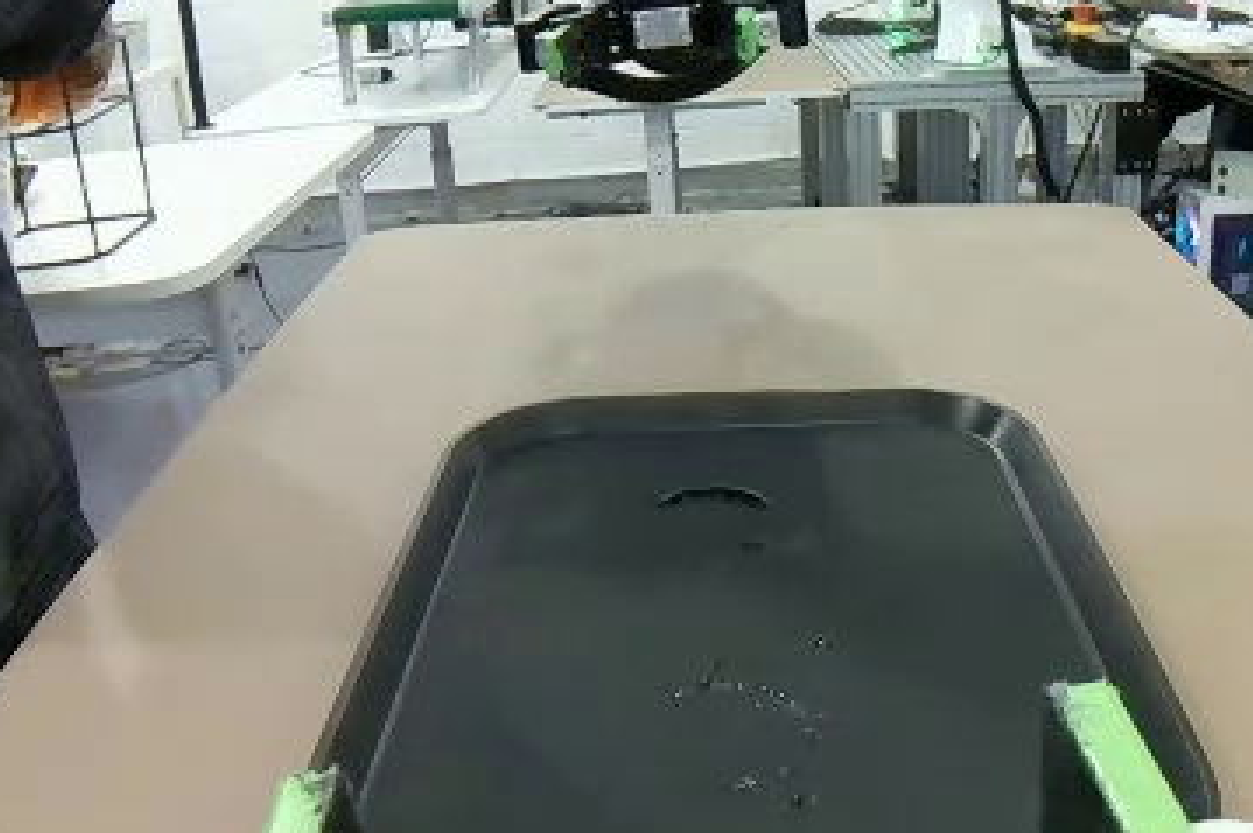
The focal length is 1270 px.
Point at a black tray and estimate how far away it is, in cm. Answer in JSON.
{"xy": [712, 659], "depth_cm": 43.1}
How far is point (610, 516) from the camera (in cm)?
52.7
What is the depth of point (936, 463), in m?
0.551
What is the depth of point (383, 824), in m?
0.360
